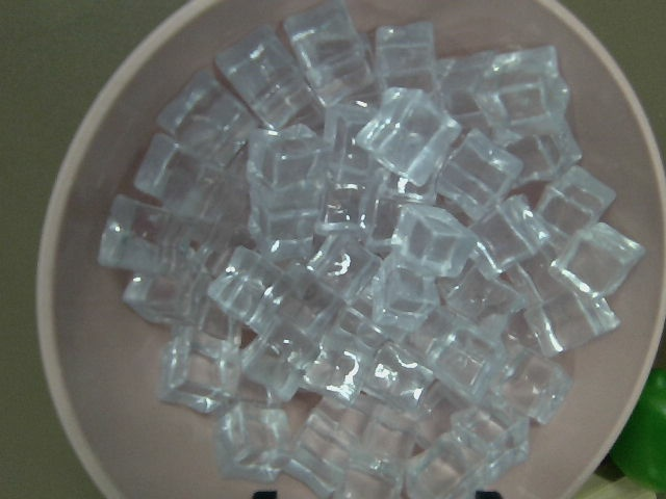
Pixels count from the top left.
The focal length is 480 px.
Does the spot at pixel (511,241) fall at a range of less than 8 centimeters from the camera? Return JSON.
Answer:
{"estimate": false}
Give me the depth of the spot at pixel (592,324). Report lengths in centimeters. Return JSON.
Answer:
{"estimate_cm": 18.6}
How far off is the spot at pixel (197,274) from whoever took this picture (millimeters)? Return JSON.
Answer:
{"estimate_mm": 176}
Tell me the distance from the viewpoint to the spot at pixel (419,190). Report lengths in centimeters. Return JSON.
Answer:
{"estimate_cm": 18.2}
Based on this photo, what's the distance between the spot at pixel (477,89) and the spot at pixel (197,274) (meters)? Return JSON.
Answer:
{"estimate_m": 0.120}
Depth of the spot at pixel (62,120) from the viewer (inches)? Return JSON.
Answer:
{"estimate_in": 7.8}
